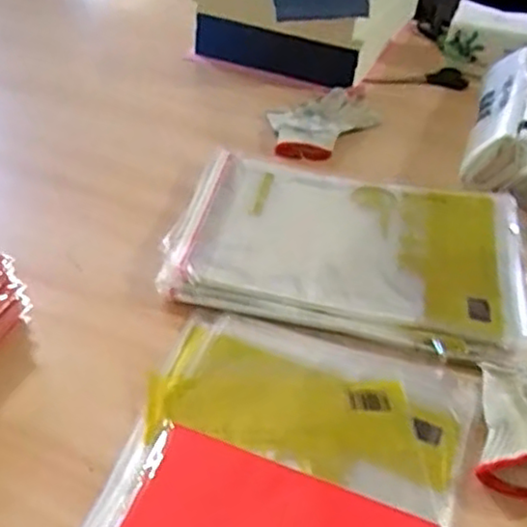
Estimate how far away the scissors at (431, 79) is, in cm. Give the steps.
Opposite edges: (366, 79), (468, 87)
Actual size across the view ≈ 15.6 cm
Size in pixels = √((468 - 366)² + (87 - 79)²) = 102 px
Focal length ≈ 690 px
Distance = focal length × actual size / size in pixels = 690 × 15.6 / 102 = 105.5 cm
